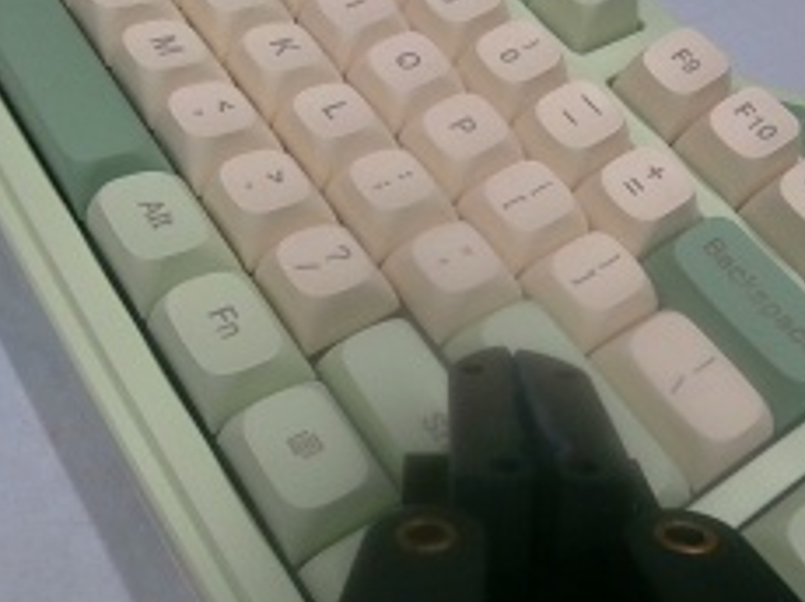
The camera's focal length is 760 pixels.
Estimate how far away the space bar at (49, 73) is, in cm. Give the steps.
True span: about 1.7 cm
Opposite edges: (8, 100), (88, 49)
Apparent span = sqrt((88 - 8)^2 + (100 - 49)^2) = 95 px
Distance = focal length * true span / apparent span = 760 * 1.7 / 95 = 13.6 cm
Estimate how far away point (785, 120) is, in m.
0.141
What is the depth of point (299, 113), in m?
0.135
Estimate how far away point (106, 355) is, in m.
0.115
